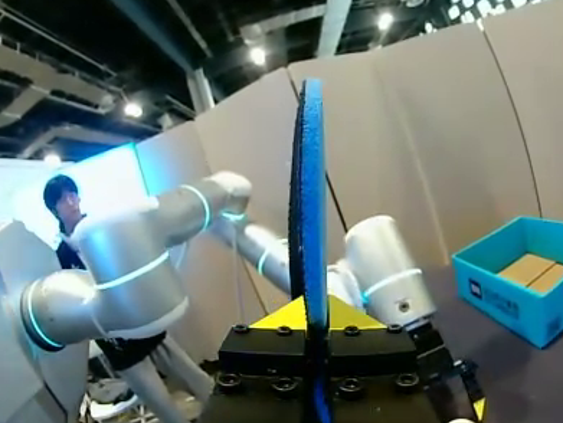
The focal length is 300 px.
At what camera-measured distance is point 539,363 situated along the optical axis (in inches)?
14.88

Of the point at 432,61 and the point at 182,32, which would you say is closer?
the point at 432,61

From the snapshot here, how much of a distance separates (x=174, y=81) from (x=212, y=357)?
575.7 centimetres

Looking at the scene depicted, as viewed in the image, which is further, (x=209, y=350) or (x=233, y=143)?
(x=209, y=350)

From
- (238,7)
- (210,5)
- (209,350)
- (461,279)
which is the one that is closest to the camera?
(461,279)

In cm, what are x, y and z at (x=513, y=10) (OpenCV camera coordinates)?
(152.8, -134.2, 124.7)

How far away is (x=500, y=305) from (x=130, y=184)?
1.970 meters

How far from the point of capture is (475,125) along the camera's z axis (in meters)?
1.635

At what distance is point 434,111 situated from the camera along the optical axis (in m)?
1.711

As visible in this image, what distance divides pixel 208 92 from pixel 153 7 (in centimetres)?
230.6

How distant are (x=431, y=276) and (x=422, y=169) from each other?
1.078 meters

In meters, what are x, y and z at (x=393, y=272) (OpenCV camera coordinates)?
(0.165, 0.094, 0.425)

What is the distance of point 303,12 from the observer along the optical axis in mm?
4867

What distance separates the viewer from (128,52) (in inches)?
193.24

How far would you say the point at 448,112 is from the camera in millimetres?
1680

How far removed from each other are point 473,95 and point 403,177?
29.40 inches

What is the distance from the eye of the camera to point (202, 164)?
2.041 metres

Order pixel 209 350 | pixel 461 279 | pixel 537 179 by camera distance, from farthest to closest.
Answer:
pixel 209 350, pixel 537 179, pixel 461 279

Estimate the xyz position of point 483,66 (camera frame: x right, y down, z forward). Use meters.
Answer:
(1.321, -0.951, 1.516)

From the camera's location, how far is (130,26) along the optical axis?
419.5 cm

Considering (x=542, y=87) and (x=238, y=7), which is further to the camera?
(x=238, y=7)

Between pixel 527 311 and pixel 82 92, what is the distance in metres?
6.714

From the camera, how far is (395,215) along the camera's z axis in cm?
181.6
